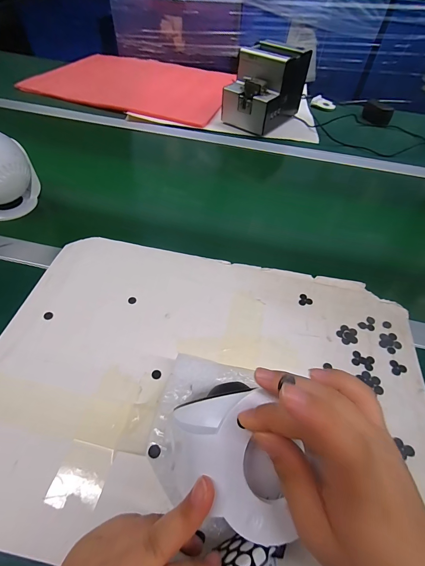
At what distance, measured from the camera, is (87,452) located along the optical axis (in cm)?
27.6

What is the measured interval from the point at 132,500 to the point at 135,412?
0.073 meters

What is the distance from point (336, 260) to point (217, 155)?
2.202 feet

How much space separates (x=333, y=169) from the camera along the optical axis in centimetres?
111.8

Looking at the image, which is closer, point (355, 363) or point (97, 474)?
point (97, 474)

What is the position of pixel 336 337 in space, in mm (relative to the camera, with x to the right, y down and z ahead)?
(158, 69, 370)

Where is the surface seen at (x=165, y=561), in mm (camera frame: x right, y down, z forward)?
(-24, 145, 151)

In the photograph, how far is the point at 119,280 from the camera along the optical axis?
403mm

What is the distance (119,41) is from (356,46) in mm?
752

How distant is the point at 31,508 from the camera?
0.245 meters

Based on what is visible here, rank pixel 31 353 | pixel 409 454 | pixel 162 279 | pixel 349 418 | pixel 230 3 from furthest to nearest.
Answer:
pixel 230 3 > pixel 162 279 > pixel 31 353 > pixel 409 454 > pixel 349 418

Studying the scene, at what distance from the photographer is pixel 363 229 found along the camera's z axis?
1.208m

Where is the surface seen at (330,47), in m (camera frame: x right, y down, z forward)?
(0.359, -0.716, 0.882)

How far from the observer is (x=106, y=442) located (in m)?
0.281

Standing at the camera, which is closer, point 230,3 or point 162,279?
point 162,279

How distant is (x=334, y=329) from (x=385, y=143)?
60.7 centimetres

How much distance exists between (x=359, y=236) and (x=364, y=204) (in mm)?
134

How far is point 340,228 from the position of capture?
4.020 ft

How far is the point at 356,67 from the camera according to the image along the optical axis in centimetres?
90.5

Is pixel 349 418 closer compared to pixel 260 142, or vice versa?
pixel 349 418

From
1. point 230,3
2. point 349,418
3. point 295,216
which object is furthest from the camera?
point 295,216

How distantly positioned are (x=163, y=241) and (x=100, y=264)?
97.1cm

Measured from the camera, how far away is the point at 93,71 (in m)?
0.901
